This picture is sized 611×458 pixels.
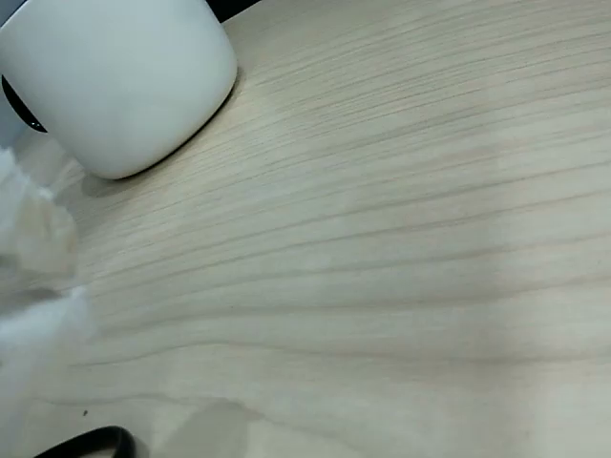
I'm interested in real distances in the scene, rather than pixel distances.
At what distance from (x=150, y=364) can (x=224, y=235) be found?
0.02m

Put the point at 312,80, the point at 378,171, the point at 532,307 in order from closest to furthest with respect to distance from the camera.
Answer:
the point at 532,307
the point at 378,171
the point at 312,80

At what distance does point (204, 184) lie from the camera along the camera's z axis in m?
0.09

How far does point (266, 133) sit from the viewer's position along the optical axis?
0.284 ft

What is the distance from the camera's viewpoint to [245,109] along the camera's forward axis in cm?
9.7

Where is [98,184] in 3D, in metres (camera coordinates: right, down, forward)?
(-0.051, -0.012, 0.115)

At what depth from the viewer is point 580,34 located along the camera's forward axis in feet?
0.21

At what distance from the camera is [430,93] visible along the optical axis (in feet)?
0.23

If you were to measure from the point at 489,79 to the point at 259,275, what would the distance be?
37mm

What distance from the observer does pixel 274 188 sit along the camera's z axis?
75 millimetres

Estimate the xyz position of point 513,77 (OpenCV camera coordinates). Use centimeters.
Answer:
(2.3, -2.0, 6.5)

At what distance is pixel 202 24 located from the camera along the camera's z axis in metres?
0.09

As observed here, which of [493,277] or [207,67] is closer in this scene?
[493,277]

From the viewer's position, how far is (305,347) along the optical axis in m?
0.05

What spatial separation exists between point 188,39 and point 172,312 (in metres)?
0.05

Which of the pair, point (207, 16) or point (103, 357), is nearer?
point (103, 357)

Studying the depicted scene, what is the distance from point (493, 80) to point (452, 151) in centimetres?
1.3
